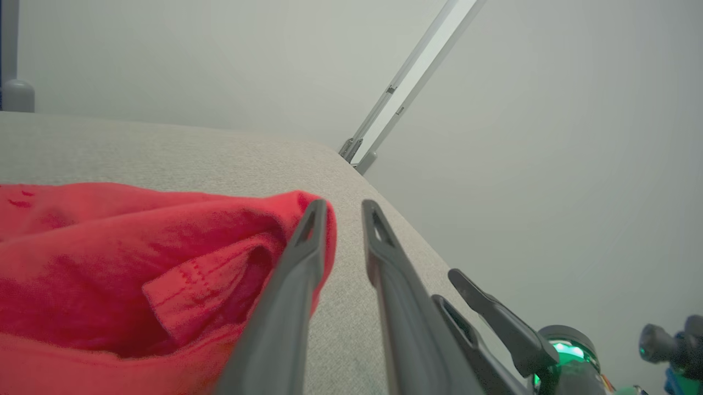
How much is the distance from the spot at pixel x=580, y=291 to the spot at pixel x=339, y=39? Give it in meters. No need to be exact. About 0.99 m
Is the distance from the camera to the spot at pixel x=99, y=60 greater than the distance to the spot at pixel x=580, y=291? Nope
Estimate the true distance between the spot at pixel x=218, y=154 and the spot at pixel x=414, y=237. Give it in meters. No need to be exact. About 0.36 m
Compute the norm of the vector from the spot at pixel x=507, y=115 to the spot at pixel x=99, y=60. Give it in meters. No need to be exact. About 1.04 m
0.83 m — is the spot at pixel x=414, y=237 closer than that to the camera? Yep
